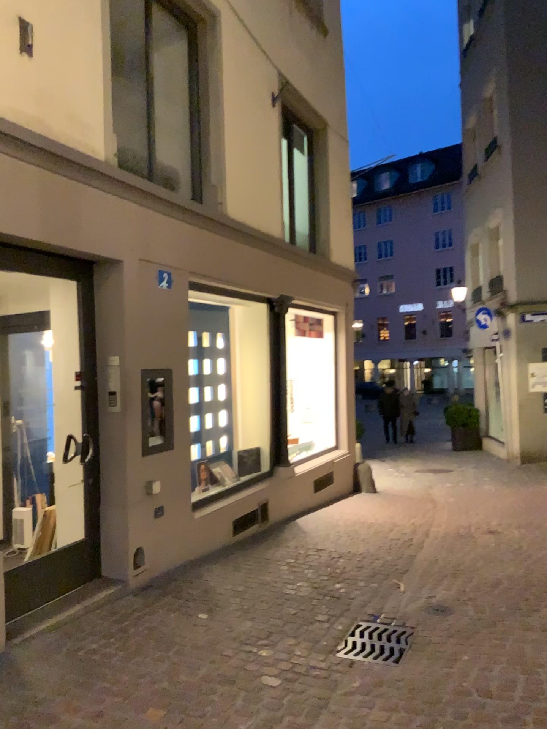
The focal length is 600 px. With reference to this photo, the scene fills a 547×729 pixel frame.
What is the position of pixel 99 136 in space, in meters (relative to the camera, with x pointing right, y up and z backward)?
(-1.19, 1.52, -4.16)

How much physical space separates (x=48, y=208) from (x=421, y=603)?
3588 millimetres

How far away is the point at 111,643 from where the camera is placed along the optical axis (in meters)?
3.40

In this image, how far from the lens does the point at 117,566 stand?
4.34 meters

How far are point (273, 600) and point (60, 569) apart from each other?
147 cm

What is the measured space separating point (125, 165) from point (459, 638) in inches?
150

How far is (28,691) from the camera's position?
109 inches

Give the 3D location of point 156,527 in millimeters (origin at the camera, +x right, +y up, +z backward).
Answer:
(-902, -1329, -4691)

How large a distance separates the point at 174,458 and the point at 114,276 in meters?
1.54

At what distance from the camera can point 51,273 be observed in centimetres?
406

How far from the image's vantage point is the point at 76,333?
182 inches

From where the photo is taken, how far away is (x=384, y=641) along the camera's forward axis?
349 cm

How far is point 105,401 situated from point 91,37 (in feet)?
8.28

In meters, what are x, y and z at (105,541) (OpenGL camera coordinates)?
(-1.22, -1.34, -4.38)

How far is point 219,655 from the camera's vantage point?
3266 mm

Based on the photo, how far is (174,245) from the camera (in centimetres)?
488

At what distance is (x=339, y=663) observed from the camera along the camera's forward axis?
10.5 feet

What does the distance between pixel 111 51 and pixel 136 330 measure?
1.99 metres
